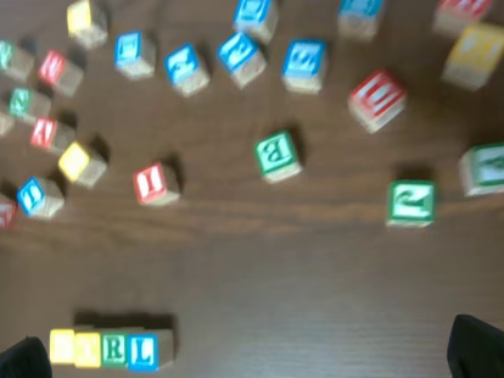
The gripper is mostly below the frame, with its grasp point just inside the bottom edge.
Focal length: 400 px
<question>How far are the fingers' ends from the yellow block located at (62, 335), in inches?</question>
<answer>13.4 inches.</answer>
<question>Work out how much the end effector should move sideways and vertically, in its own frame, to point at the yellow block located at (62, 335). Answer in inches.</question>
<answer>Left 6.7 inches, then down 7.5 inches.</answer>
